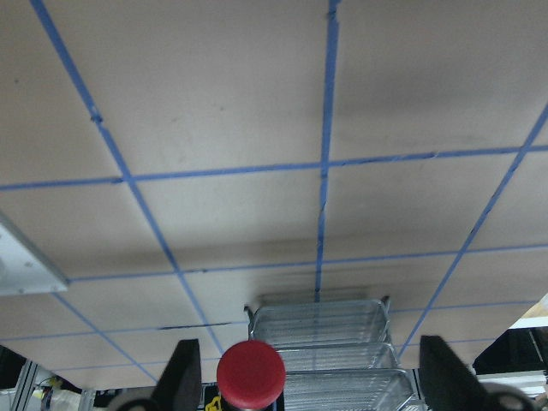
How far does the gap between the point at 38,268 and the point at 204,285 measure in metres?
0.219

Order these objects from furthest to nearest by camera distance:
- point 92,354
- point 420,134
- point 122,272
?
point 92,354 → point 122,272 → point 420,134

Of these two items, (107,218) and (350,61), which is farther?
(107,218)

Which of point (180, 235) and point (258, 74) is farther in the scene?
point (180, 235)

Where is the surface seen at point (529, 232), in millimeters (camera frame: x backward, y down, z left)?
(-603, 39, -386)

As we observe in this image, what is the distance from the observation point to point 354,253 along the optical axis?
0.585m

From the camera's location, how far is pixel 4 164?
1.283ft

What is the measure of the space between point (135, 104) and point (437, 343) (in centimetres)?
32.3

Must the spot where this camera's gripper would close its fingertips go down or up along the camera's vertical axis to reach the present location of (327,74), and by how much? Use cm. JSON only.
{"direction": "up", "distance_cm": 18.0}

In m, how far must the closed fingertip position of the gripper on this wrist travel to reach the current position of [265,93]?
0.269

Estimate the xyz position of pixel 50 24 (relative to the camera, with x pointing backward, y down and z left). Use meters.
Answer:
(-0.303, -0.140, 0.174)

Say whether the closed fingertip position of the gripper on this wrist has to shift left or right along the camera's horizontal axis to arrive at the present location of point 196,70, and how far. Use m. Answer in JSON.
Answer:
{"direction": "left", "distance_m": 0.082}

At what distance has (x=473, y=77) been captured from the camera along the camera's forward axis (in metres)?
0.388

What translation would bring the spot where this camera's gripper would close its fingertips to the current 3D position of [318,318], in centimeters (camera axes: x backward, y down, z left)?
(-55.8, 14.5, -6.3)

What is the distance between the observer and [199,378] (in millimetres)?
149

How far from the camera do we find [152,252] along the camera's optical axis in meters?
0.519

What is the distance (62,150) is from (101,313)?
0.319 metres

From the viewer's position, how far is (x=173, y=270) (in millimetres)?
553

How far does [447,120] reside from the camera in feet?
1.389

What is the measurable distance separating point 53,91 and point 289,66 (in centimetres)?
20.7

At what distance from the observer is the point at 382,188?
1.605 feet

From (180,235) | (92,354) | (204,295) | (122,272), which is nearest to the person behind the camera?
(180,235)

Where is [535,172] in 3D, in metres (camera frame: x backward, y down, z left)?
(-0.502, -0.044, -0.328)

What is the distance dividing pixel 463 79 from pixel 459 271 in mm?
381

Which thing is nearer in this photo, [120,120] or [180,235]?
[120,120]

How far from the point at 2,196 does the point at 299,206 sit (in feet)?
1.074

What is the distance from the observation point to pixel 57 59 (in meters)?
0.324
